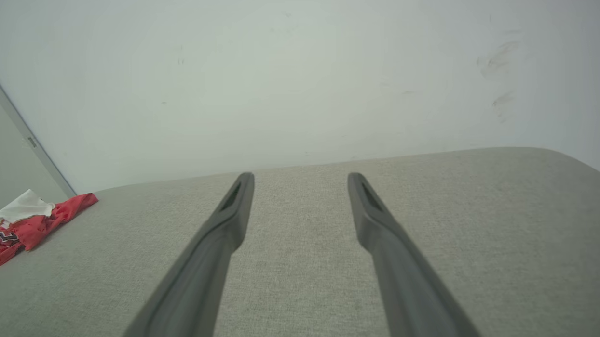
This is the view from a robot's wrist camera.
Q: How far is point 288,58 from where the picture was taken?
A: 0.563 m.
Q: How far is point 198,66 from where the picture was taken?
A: 0.607 m.
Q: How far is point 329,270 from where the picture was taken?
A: 0.244 m.
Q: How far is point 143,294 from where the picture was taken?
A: 0.264 m.
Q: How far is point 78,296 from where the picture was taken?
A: 0.281 m.
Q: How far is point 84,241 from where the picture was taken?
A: 0.386 m.
